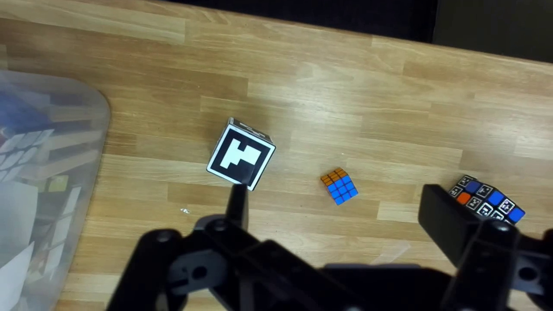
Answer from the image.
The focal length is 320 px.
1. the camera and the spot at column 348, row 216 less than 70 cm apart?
yes
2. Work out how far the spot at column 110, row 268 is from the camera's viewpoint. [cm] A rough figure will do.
41
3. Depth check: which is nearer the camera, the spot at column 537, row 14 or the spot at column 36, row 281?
spot at column 36, row 281
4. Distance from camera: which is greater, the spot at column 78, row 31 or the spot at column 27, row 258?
spot at column 78, row 31
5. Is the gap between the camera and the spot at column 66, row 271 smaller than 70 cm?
yes
